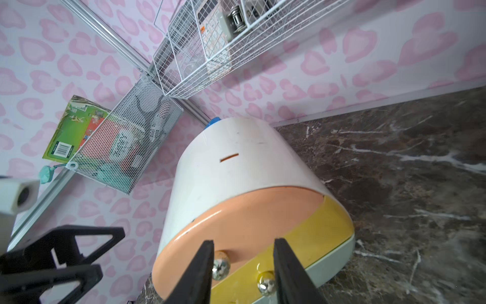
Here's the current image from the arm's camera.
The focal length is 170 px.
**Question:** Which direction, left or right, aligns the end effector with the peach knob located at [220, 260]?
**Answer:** Left

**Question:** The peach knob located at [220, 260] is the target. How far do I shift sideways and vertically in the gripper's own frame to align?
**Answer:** 0.020 metres left, 0.066 metres down

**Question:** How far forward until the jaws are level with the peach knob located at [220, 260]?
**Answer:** 0.036 metres

